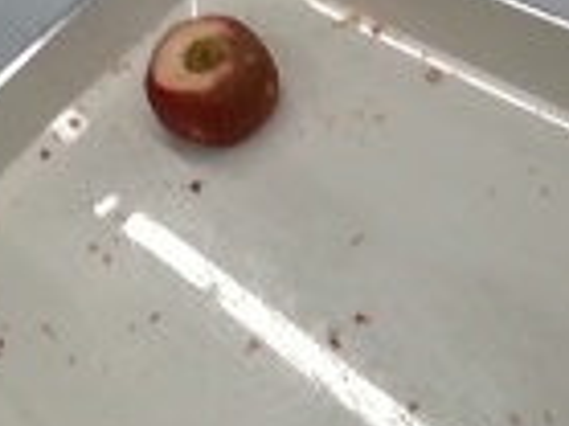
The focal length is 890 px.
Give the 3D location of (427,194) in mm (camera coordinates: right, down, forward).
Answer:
(28, -4, 185)

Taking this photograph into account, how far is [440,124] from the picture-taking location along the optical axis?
0.193 meters

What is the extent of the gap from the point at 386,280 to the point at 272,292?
0.073ft

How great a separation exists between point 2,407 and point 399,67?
113 millimetres

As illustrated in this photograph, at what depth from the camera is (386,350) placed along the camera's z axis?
170 mm

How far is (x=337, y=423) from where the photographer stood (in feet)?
0.541

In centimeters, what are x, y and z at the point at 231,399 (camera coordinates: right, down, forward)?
(-1.1, 3.5, 17.1)

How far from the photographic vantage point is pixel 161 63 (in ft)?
0.638

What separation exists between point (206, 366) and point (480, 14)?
9.1 cm

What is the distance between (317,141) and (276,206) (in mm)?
18

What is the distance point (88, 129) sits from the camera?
0.212 m

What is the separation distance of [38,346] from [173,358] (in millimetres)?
31

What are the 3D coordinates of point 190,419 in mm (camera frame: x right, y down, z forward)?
(-18, 39, 170)

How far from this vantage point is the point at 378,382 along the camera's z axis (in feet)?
0.549

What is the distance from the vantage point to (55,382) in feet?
0.589

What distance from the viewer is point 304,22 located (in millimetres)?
216

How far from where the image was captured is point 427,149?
0.625 ft
